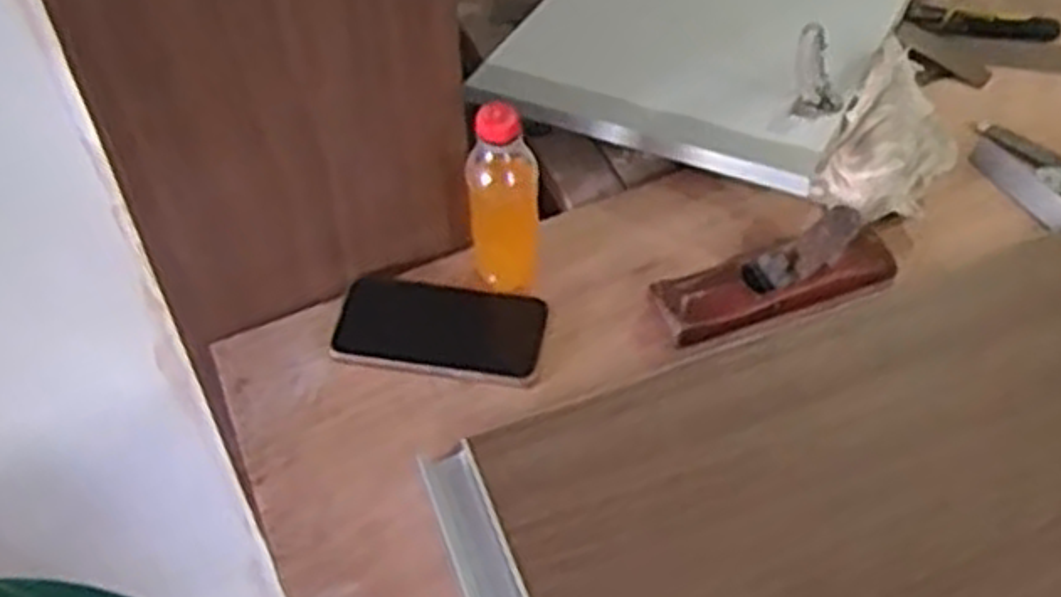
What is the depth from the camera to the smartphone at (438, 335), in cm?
88.0
